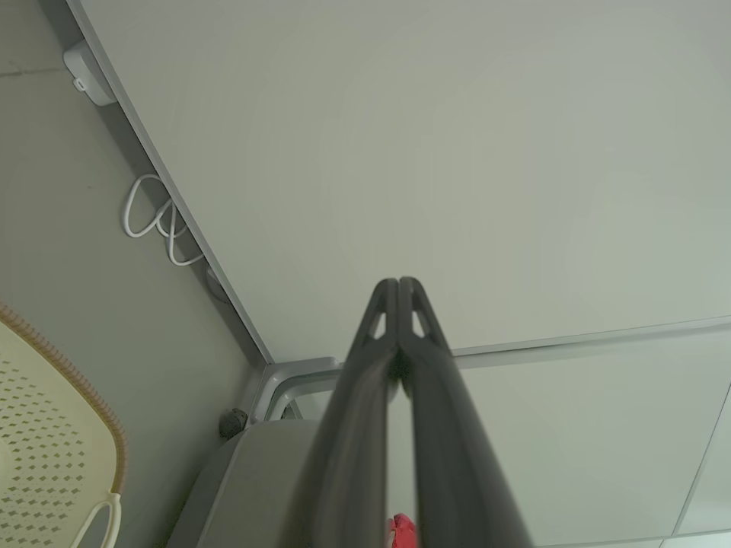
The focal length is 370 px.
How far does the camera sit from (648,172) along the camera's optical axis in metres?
0.581

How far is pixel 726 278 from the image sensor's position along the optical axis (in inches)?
26.35

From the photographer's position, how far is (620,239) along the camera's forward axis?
2.153 ft

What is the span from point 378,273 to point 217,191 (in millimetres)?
338

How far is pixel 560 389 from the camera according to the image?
35.24 inches

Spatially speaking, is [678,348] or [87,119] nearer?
[87,119]

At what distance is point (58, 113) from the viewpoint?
1.940 feet

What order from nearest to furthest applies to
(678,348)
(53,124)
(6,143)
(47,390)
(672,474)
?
(47,390)
(6,143)
(53,124)
(678,348)
(672,474)

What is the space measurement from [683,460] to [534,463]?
44.8 centimetres

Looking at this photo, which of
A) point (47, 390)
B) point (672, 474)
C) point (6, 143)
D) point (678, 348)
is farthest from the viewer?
point (672, 474)

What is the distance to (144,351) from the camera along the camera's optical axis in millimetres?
680

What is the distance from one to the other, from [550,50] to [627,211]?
325 mm

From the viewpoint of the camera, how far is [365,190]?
67.1 centimetres

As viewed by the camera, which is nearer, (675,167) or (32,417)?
(32,417)

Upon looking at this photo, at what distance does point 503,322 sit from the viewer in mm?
803

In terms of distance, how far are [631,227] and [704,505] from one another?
1.183m

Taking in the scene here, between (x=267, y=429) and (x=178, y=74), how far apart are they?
0.673 meters

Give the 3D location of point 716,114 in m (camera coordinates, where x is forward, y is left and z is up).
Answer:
(0.514, -0.568, 0.259)

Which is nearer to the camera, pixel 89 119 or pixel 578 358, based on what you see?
pixel 89 119

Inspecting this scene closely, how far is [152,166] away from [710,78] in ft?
3.254

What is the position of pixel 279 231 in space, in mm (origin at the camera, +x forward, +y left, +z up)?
(741, 165, 83)

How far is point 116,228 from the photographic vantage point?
2.178 feet

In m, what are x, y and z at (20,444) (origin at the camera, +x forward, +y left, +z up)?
(0.445, 0.387, -0.193)
